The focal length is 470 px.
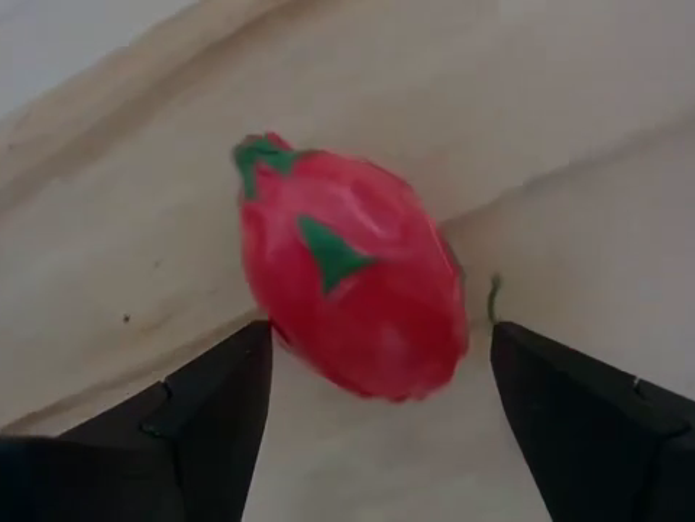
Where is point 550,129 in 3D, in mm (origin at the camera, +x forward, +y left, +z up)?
(130, -56, 36)

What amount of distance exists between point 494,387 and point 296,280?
7.4 centimetres

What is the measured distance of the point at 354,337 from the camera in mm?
100

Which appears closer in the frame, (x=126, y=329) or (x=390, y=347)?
(x=390, y=347)

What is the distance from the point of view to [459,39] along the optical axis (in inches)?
5.15

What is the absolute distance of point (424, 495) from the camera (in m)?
0.14

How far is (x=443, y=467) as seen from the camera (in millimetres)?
142

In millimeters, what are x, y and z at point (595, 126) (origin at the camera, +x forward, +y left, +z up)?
(129, -68, 37)

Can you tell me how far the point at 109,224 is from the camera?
14.6cm

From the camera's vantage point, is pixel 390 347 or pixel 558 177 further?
pixel 558 177

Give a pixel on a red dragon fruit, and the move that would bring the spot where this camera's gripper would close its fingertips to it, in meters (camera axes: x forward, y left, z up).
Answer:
(355,284), offset (-0.012, 0.007, 0.015)

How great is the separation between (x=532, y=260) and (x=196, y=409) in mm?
103

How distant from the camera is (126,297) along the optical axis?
0.15 meters

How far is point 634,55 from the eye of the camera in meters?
0.13

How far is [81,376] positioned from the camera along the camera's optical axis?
0.15 m

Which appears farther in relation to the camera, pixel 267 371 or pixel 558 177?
pixel 558 177
